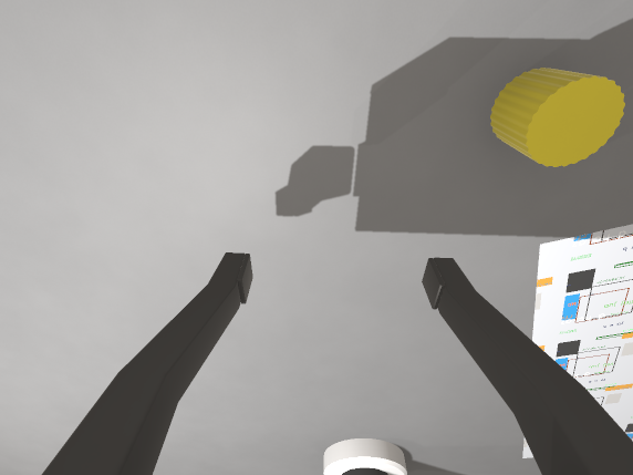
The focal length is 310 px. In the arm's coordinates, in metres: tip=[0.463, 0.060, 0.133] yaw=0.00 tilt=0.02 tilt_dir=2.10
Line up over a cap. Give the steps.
Cap: pixel (557, 114)
Spot straight below the gripper: (335, 219)
Error right in the image ≈ 0.078 m
Error up in the image ≈ 0.065 m
Image right, in the arm's axes = (cos(yaw), sin(yaw)) = (cos(0.00), sin(0.00)) = (1.000, 0.000)
Image up, in the arm's axes = (-sin(yaw), cos(yaw)) = (0.000, 1.000)
Move = error right × image right + error up × image up = 0.078 × (1.000, 0.000) + 0.065 × (0.000, 1.000) = (0.078, 0.065) m
Goal = tip + move = (0.463, 0.060) + (0.078, 0.065) = (0.541, 0.125) m
Length of the move = √(0.078² + 0.065²) = 0.102 m
Lined up before moving (within 0.02 m)? 0.102 ≥ 0.02, so no
